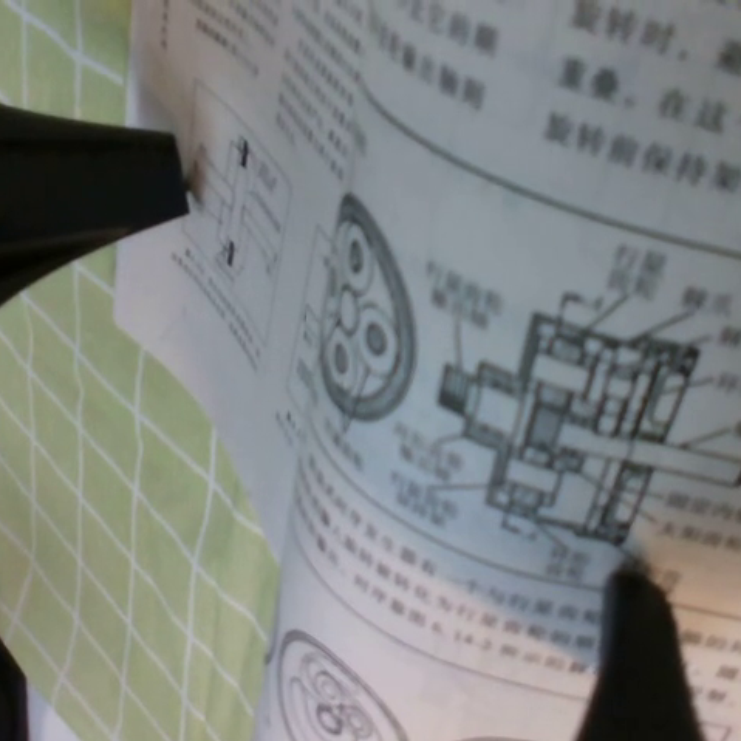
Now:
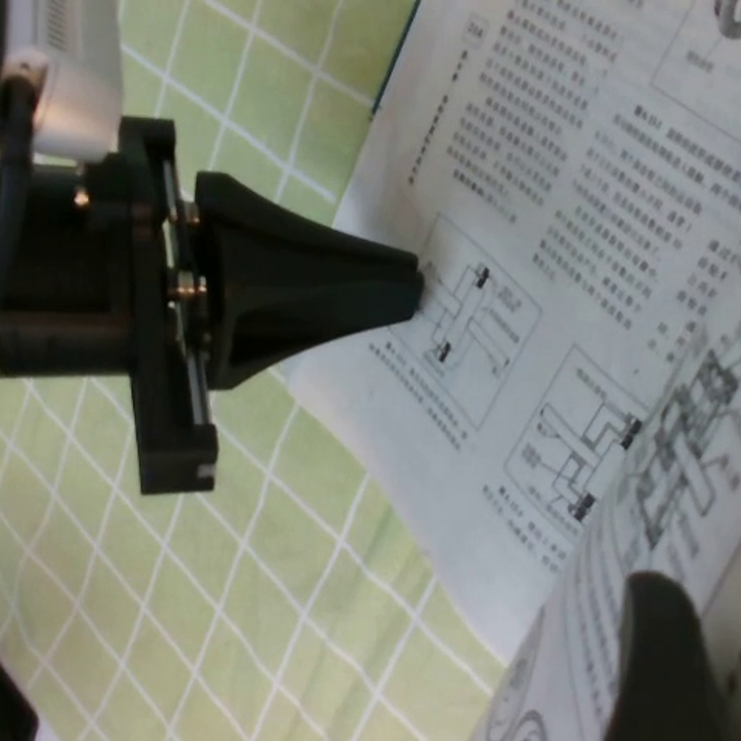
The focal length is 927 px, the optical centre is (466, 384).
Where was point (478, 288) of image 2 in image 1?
[243, 168]
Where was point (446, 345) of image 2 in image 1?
[230, 244]
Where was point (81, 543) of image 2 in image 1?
[22, 498]
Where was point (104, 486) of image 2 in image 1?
[25, 438]
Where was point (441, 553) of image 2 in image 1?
[258, 493]
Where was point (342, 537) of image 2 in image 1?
[211, 478]
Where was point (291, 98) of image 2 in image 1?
out of view
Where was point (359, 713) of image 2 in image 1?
[259, 665]
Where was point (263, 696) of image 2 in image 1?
[183, 648]
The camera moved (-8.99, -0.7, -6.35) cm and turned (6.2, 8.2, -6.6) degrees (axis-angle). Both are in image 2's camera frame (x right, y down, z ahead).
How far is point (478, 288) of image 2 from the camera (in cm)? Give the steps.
In image 1: (243, 168)
Lens distortion: small
With the camera's turn undone = (243, 168) rotated by (-6.2, -8.2, 6.6) degrees = (125, 232)
Shift in x = 125 − 478 = -353 px
Pixels from centre = 125 − 466 = -341 px
Depth = (focal length × move right − pixels from centre × move ahead) ÷ shift = (927 × (-8.99) − (-341) × (-6.35)) ÷ (-353) = (-8333.73 − 2165.35) ÷ (-353) = -10499.08 ÷ (-353) = 29.7 cm
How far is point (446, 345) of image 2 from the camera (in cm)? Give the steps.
In image 1: (230, 244)
Lens distortion: small
With the camera's turn undone = (230, 244) rotated by (-6.2, -8.2, 6.6) degrees = (99, 306)
Shift in x = 99 − 446 = -347 px
Pixels from centre = 99 − 466 = -367 px
Depth = (focal length × move right − pixels from centre × move ahead) ÷ shift = (927 × (-8.99) − (-367) × (-6.35)) ÷ (-347) = (-8333.73 − 2330.45) ÷ (-347) = -10664.18 ÷ (-347) = 30.7 cm
